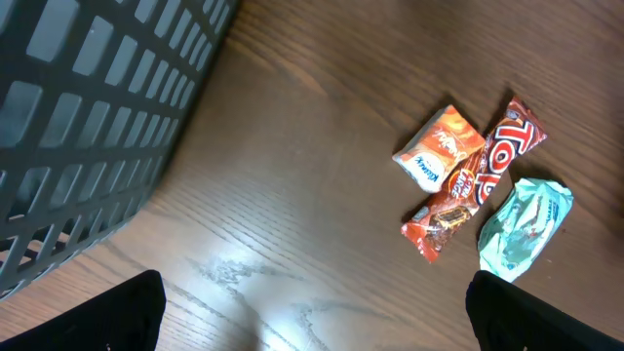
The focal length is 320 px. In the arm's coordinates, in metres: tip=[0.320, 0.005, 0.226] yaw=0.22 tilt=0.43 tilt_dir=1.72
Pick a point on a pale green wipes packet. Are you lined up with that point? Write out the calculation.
Pale green wipes packet: at (519, 229)
Going straight down, the gripper lands at: (305, 202)
Offset right in the image ≈ 0.207 m
Offset up in the image ≈ -0.023 m
Image right, in the arm's axes = (cos(yaw), sin(yaw)) = (cos(0.22), sin(0.22)) = (0.976, 0.218)
Image up, in the arm's axes = (-sin(yaw), cos(yaw)) = (-0.218, 0.976)
Move = offset right × image right + offset up × image up = 0.207 × (0.976, 0.218) + (-0.023) × (-0.218, 0.976) = (0.207, 0.023) m
Goal = tip + move = (0.320, 0.005) + (0.207, 0.023) = (0.527, 0.028) m
Distance to move = √(0.207² + 0.023²) = 0.208 m
Lined up (within 0.02 m)? 0.208 ≥ 0.02, so no
